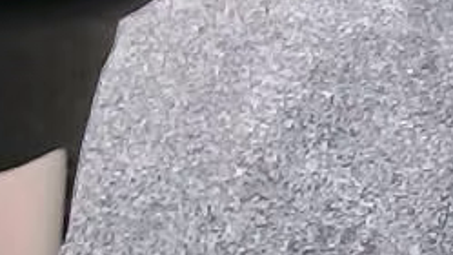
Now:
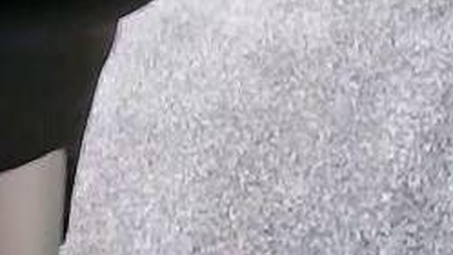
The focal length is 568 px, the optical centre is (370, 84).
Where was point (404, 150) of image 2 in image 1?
[265, 124]
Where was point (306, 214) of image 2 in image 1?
[150, 185]
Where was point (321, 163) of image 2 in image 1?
[172, 132]
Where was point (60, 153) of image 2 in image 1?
on the gripper
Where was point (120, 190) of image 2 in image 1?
out of view
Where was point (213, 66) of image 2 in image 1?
hidden
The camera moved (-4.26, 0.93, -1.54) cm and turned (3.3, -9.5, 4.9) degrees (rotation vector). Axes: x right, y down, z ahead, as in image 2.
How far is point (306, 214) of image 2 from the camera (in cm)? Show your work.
Same point in image 1: (150, 185)
Lens distortion: small
Without the rotation = (150, 185) rotated by (-3.3, 9.5, -4.9) degrees = (261, 228)
Parallax in x = 261 - 306 = -45 px
Pixels from centre = 261 - 370 = -109 px
Depth = (focal length × move right - pixels from centre × move ahead) / parallax = (568 × (-4.26) - (-109) × (-1.54)) / (-45) = (-2419.68 - 167.86) / (-45) = -2587.54 / (-45) = 57.5 cm
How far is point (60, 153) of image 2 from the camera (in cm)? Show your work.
Same point in image 1: it moves with the camera, so can't triangulate
Depth ≈ 6.6 cm
